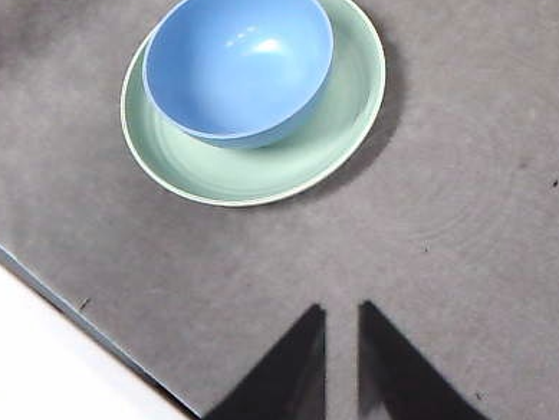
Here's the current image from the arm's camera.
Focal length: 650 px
- Figure out whether pixel (131, 121) or pixel (196, 381) is nearer the camera.
- In this photo, of pixel (196, 381) and pixel (131, 121), the one closer to the camera is pixel (196, 381).
- Which one is farther, camera-wise: pixel (62, 52) or pixel (428, 272)?
- Of pixel (62, 52) and pixel (428, 272), the camera is farther from pixel (62, 52).
- distance camera pixel (384, 45)
Answer in inches.
- By my estimate, pixel (384, 45) is 19.2 inches from the camera.
- Is pixel (10, 343) less than 50 inches from the camera?
- Yes
- Distance from camera to pixel (109, 227): does it exceed 11 inches?
- Yes
